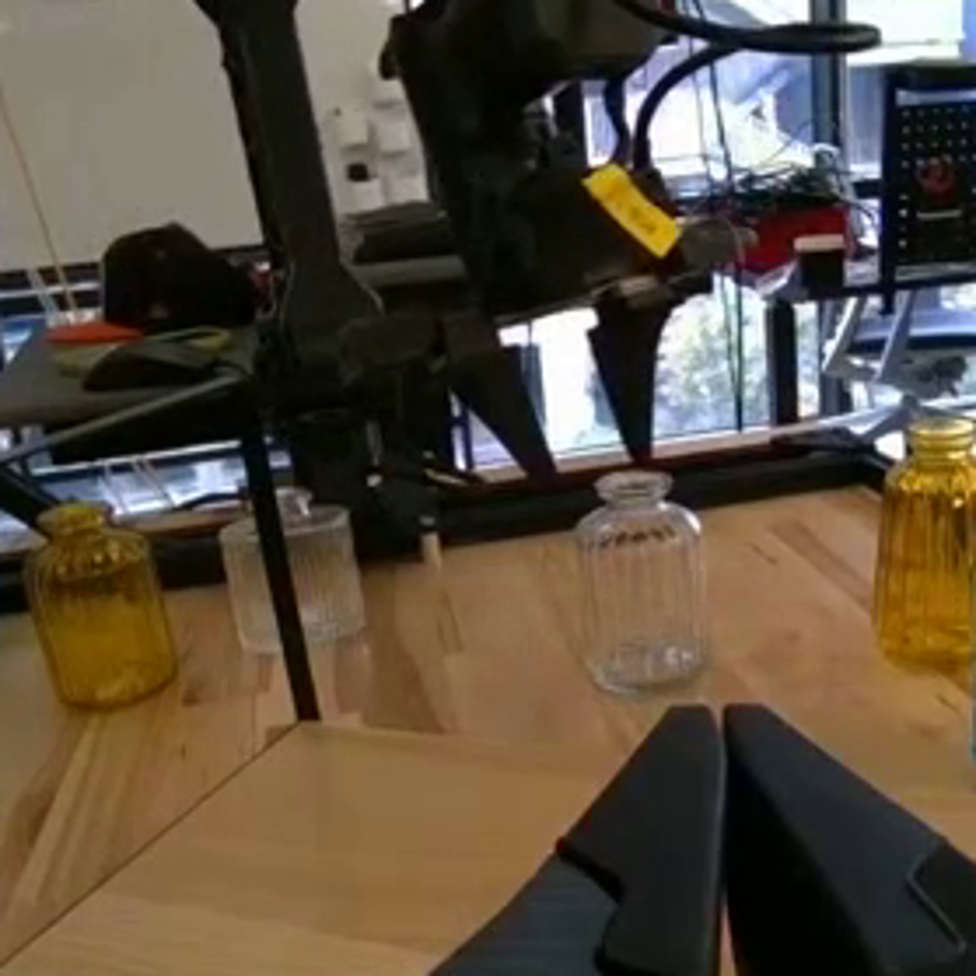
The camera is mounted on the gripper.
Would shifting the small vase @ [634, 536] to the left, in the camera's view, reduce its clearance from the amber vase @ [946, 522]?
no
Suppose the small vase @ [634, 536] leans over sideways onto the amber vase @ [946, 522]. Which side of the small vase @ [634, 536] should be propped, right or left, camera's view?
right
